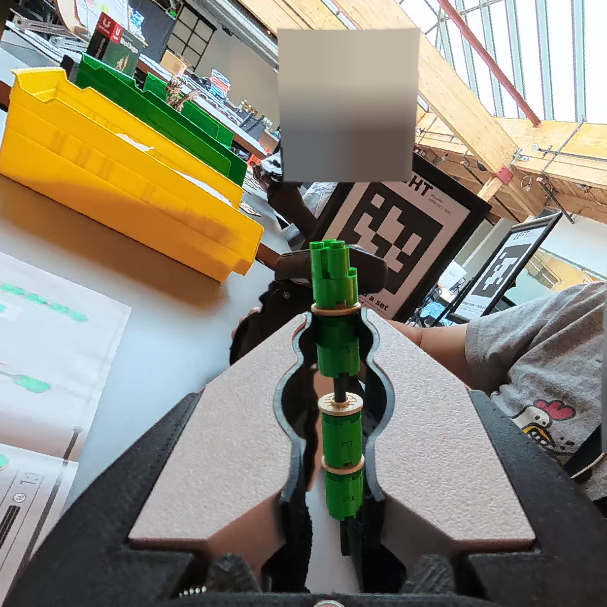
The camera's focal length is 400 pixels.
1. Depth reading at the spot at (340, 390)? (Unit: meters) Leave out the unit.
0.146
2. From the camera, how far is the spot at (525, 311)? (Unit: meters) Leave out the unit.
0.458
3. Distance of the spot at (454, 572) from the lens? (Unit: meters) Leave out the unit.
0.056
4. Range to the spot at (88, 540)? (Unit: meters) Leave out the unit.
0.063
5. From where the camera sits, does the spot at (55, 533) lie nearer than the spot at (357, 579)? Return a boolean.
True
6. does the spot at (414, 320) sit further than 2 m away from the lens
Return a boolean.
True
